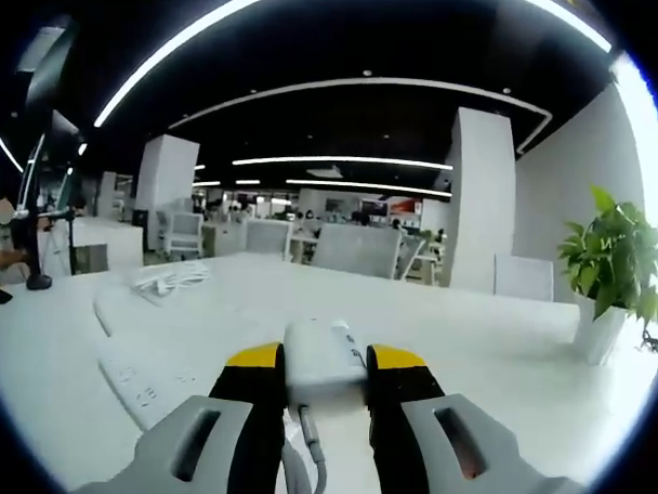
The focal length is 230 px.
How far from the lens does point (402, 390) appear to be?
69mm

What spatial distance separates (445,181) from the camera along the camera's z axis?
3.922m

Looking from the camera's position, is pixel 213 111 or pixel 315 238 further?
pixel 213 111

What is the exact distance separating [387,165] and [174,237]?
13.003ft

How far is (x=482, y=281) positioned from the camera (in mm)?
2139

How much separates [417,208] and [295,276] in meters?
3.963

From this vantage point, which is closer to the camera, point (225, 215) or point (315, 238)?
point (315, 238)

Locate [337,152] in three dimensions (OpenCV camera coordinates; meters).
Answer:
(0.169, -1.944, 4.429)

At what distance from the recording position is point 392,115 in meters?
2.776

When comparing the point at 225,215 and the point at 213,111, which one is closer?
the point at 213,111

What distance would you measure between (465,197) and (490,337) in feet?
7.293

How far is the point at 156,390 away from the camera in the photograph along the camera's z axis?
13.8cm

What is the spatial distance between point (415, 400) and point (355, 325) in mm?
402

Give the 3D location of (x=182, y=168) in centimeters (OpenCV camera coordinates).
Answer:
(-315.2, -169.4, 400.1)

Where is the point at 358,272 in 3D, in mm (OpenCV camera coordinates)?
(150, 128, 1148)

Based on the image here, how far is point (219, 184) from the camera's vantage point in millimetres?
4826

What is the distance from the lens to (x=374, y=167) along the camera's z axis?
4.360 m

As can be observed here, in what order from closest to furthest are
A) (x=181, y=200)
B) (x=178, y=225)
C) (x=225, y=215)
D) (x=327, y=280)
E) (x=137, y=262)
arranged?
(x=327, y=280), (x=137, y=262), (x=178, y=225), (x=181, y=200), (x=225, y=215)

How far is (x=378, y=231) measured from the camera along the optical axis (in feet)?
3.820

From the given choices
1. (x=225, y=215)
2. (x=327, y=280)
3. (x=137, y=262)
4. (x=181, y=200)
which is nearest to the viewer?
(x=327, y=280)

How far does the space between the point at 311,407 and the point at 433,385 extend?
0.181 ft

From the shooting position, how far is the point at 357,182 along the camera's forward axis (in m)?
4.533

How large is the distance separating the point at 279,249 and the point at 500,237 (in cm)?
235.1
